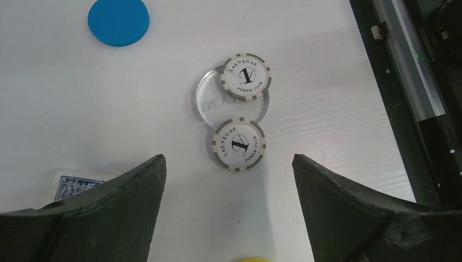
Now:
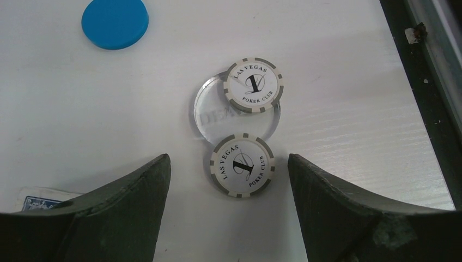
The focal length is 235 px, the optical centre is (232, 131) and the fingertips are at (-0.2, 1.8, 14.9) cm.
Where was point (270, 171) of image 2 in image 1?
[262, 148]
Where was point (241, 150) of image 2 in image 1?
[238, 132]
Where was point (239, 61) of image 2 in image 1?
[233, 57]
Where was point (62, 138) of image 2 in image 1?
[81, 127]
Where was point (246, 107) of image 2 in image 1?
[241, 96]
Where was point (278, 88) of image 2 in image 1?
[267, 79]
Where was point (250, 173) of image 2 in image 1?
[246, 150]
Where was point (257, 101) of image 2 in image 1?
[250, 90]
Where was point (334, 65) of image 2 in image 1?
[312, 58]
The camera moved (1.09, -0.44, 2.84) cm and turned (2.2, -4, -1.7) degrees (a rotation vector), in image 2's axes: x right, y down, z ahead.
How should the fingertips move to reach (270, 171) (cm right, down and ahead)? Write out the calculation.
Match in image 1: (262, 148)
Lens distortion: small
Corrected for the turn = (262, 148) rotated by (-2.2, 4, 1.7) degrees = (278, 158)
Parallax in y = 158 - 171 = -13 px
Pixels from centre = 158 - 131 = 27 px
Depth = (focal length * move down - pixels from centre * move ahead) / parallax = (235 * (-0.44) - 27 * 2.84) / (-13) = (-103.4 - 76.68) / (-13) = -180.08 / (-13) = 13.9 cm
Right of the camera = (x - centre x) * depth / focal length = (270 - 232) * 13.9 / 235 = 2.2 cm
Down from the camera = (y - centre y) * depth / focal length = (171 - 131) * 13.9 / 235 = 2.4 cm
Offset = (right, down, depth) - fingertips = (2.2, 2.4, 13.9) - (-0.2, 1.8, 14.9) = (2.4, 0.6, -1.0) cm
Between the fingers? maybe
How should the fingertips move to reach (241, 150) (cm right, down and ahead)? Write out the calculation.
Match in image 1: (238, 132)
Lens distortion: small
Corrected for the turn = (238, 132) rotated by (-2.2, 4, 1.7) degrees = (254, 141)
Parallax in x = 254 - 241 = 13 px
Pixels from centre = 254 - 232 = 22 px
Depth = (focal length * move right - pixels from centre * move ahead) / parallax = (235 * 1.09 - 22 * 2.84) / 13 = (256.15 - 62.48) / 13 = 193.67 / 13 = 14.9 cm
Right of the camera = (x - centre x) * depth / focal length = (241 - 232) * 14.9 / 235 = 0.6 cm
Down from the camera = (y - centre y) * depth / focal length = (150 - 131) * 14.9 / 235 = 1.2 cm
Offset = (right, down, depth) - fingertips = (0.6, 1.2, 14.9) - (-0.2, 1.8, 14.9) = (0.8, -0.6, 0.0) cm
Between the fingers? yes
